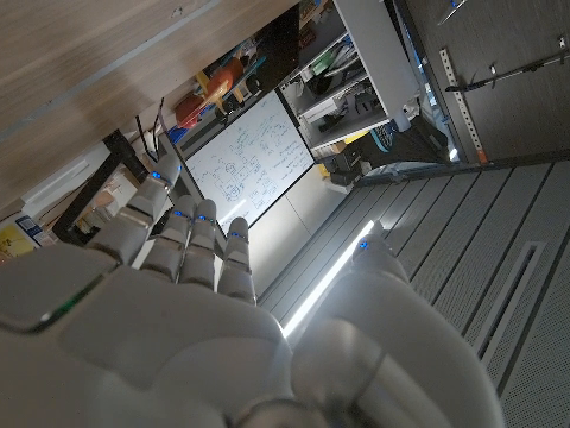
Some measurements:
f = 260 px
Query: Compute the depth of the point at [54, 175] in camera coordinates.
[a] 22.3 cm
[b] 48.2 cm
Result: [b]
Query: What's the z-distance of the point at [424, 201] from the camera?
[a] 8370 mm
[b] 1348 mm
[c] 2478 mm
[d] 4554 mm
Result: [c]
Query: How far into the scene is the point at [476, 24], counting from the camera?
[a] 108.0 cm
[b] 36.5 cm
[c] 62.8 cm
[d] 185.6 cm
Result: [d]
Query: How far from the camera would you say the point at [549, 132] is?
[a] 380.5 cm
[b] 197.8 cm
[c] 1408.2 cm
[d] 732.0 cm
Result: [b]
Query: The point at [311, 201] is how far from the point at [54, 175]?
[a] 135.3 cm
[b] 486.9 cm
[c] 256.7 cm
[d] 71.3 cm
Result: [c]
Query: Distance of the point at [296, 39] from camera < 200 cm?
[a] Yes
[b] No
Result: [a]
